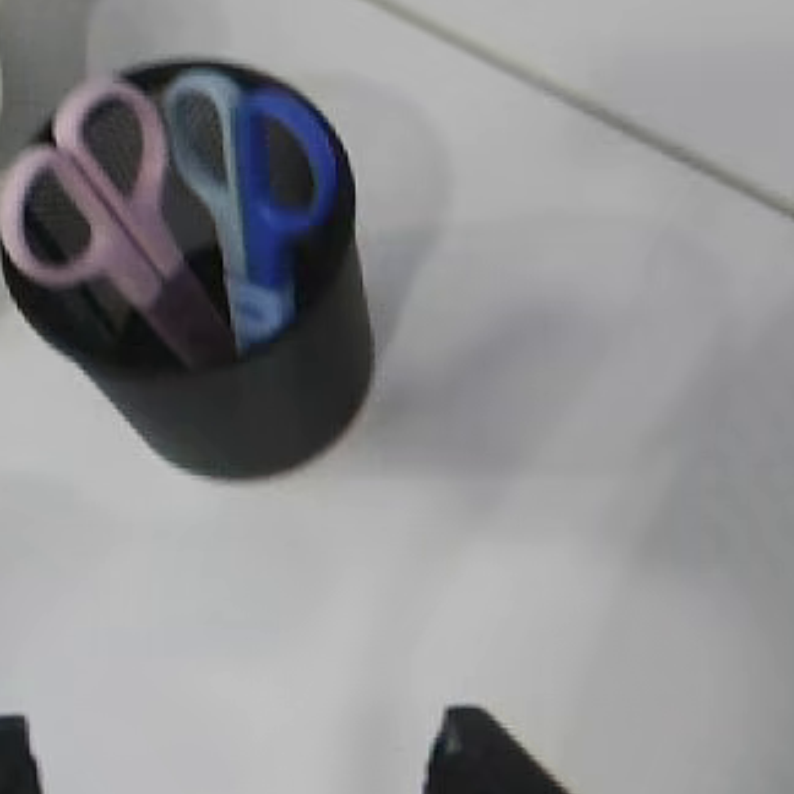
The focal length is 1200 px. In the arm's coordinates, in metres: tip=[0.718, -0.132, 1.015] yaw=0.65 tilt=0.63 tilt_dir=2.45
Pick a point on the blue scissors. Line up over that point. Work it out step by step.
Blue scissors: pixel (260, 231)
Where the gripper would land: (339, 724)
Error right in the picture ≈ -0.010 m
Error up in the picture ≈ 0.112 m
Picture right, in the arm's axes = (cos(yaw), sin(yaw)) = (cos(0.65), sin(0.65)) = (0.796, 0.605)
Picture up, in the arm's axes = (-sin(yaw), cos(yaw)) = (-0.605, 0.796)
Move = error right · picture right + error up · picture up = -0.010 · (0.796, 0.605) + 0.112 · (-0.605, 0.796) = (-0.076, 0.083) m
New position = tip + move = (0.718, -0.132) + (-0.076, 0.083) = (0.642, -0.049) m
Distance to move = √((-0.076)² + 0.083²) = 0.113 m
Lined up to begin with (within 0.02 m)? 0.113 ≥ 0.02, so no
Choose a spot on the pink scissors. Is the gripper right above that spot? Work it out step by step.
Pink scissors: pixel (128, 251)
Where the gripper would land: (339, 724)
Error right in the picture ≈ -0.040 m
Error up in the picture ≈ 0.107 m
Picture right, in the arm's axes = (cos(yaw), sin(yaw)) = (cos(0.65), sin(0.65)) = (0.796, 0.605)
Picture up, in the arm's axes = (-sin(yaw), cos(yaw)) = (-0.605, 0.796)
Move = error right · picture right + error up · picture up = -0.040 · (0.796, 0.605) + 0.107 · (-0.605, 0.796) = (-0.097, 0.061) m
New position = tip + move = (0.718, -0.132) + (-0.097, 0.061) = (0.621, -0.071) m
Distance to move = √((-0.097)² + 0.061²) = 0.115 m
Lined up (within 0.02 m)? 0.115 ≥ 0.02, so no
